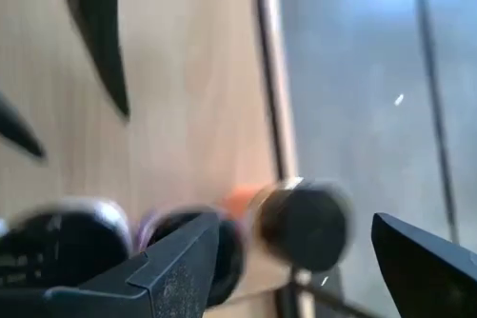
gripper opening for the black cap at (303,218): 4.4 cm
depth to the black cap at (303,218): 14.6 cm
